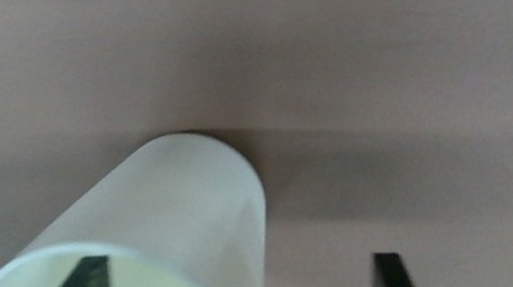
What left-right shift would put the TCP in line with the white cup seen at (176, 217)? Roughly 1.7 cm to the left for the white cup seen at (176, 217).
